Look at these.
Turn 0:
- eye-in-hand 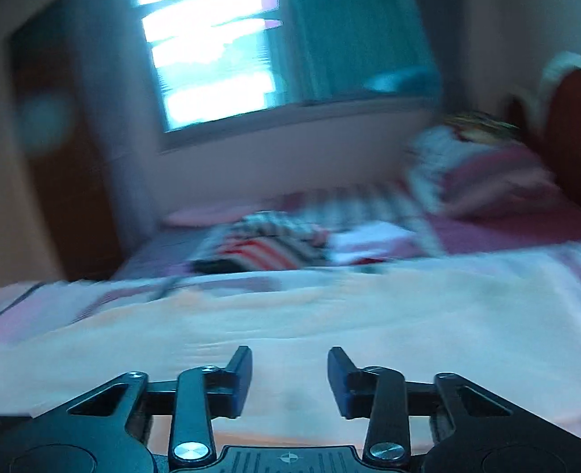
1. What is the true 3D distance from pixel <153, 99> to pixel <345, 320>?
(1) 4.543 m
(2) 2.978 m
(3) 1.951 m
(3)
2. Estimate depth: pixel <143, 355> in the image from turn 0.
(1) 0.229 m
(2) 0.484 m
(1)
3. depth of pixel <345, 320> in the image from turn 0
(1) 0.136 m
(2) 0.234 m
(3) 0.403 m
(2)
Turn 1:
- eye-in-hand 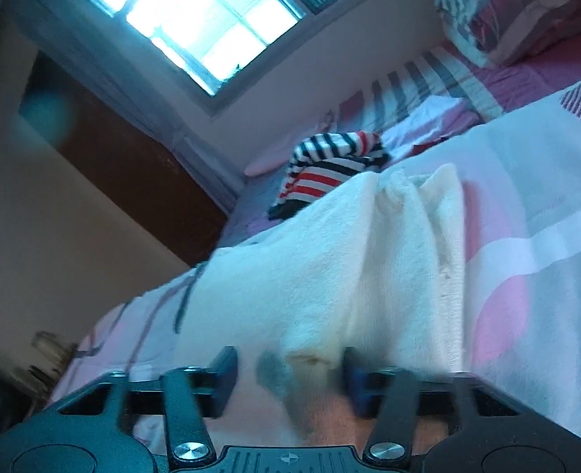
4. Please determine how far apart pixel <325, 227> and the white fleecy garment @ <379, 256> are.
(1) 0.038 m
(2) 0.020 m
(1)
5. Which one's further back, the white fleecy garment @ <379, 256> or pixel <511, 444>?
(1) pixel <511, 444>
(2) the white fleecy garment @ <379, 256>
(2)
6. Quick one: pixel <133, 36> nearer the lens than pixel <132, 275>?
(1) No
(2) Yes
(2)
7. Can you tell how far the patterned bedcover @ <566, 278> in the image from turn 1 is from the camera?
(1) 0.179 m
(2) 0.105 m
(2)
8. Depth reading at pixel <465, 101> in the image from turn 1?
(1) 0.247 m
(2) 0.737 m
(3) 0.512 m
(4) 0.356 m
(2)
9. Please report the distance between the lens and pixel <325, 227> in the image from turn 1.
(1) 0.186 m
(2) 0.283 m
(1)
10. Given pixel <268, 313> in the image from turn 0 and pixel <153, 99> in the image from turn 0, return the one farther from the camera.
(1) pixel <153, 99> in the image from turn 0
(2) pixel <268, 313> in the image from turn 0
(1)
